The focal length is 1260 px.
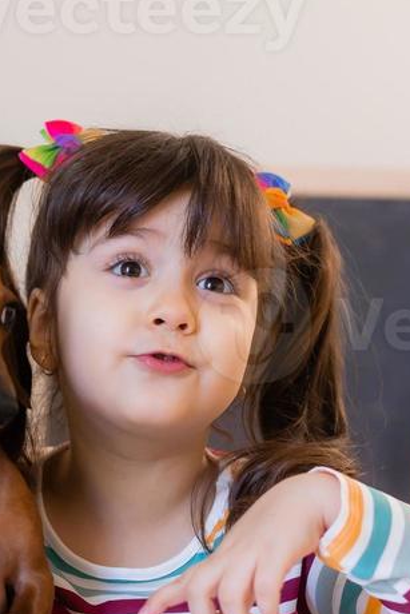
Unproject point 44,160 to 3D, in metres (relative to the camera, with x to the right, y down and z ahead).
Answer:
(-0.13, -0.12, 0.99)

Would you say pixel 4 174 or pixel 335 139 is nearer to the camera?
pixel 4 174

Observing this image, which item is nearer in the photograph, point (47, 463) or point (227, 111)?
point (47, 463)

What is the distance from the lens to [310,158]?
2.01 m

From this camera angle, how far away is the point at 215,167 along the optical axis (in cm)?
94

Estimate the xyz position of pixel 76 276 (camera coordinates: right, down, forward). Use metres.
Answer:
(-0.09, -0.02, 0.93)

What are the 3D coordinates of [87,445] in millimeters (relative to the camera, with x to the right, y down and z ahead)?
(-91, 108, 977)

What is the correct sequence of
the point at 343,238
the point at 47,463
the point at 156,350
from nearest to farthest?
the point at 156,350 → the point at 47,463 → the point at 343,238

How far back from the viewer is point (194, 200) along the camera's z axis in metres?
0.92

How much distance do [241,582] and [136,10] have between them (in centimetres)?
140

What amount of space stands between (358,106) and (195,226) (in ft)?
3.91

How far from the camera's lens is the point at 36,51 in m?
1.95

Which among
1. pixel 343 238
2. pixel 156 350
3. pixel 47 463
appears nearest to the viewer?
pixel 156 350

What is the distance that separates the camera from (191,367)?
0.89 meters

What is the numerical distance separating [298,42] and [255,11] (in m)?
0.09

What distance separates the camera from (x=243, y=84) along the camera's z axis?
200 centimetres

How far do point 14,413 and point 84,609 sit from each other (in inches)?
12.0

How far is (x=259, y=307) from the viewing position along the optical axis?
99cm

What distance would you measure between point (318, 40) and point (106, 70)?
0.34m

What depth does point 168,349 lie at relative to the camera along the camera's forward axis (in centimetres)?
87

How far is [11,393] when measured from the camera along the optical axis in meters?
0.70

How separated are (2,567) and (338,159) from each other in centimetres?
138

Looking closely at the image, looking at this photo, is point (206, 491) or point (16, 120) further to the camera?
point (16, 120)
